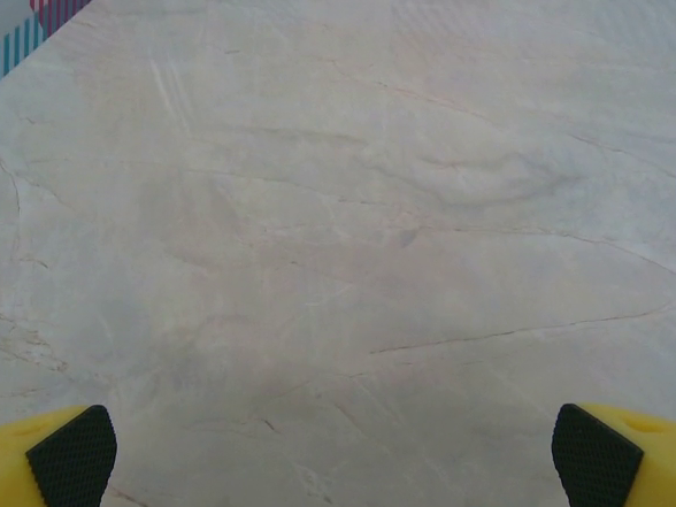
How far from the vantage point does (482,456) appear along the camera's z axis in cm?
13.2

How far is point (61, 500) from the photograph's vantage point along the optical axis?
0.248 ft

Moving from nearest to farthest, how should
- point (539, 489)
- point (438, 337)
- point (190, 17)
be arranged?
point (539, 489) < point (438, 337) < point (190, 17)

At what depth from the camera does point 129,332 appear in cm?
16.1

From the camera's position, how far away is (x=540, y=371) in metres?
0.15

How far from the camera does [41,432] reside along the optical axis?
75 mm

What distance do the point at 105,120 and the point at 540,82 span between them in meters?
0.23

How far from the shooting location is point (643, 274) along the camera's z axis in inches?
6.59

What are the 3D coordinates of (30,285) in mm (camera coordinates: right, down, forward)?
(-122, 13, 175)

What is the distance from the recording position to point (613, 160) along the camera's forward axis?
19.9 cm

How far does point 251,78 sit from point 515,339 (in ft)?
0.65

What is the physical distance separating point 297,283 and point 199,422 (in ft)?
0.19

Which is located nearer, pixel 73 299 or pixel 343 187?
pixel 73 299

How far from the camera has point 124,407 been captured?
14.5 cm

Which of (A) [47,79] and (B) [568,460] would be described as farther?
(A) [47,79]

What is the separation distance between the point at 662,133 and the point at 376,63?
0.481 ft

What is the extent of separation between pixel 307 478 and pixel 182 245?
0.341ft

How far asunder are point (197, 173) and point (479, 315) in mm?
140

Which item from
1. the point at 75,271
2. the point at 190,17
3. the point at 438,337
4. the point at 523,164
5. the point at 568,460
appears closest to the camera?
the point at 568,460

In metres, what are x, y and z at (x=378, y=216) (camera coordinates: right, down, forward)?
(0.017, -0.015, 0.189)

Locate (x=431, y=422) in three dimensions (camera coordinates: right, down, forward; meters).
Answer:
(0.029, 0.052, 0.138)

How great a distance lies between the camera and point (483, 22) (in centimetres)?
27.9
